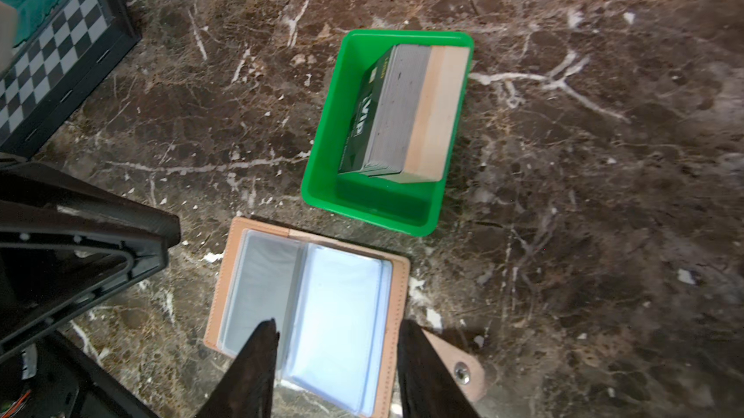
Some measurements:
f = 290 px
**Treating the picture as a map oriented with north at the top, which is further south: the light blue card at x=340, y=305 or the black VIP card at x=356, y=115?**
the light blue card

**Which sideways direction, right or left, would not bring the gripper nearer to the dark grey card at x=263, y=282 as the camera sees it?**
right

